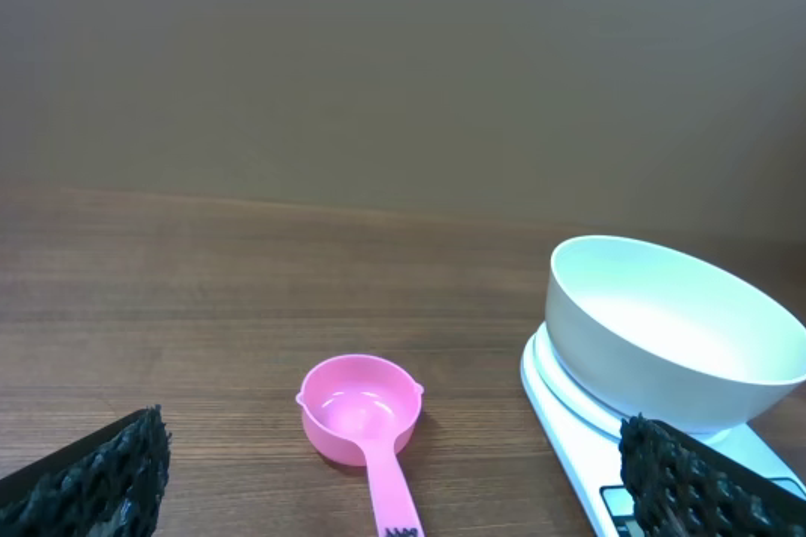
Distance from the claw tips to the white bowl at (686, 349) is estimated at 36.2cm.
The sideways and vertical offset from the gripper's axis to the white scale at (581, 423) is 11.4cm right and 15.9cm down.
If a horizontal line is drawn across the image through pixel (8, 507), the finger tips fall above it.
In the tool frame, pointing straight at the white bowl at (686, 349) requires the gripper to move down.
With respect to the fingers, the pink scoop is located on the left.
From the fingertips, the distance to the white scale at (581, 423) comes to 25.9cm.
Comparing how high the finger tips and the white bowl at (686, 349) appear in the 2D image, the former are lower.
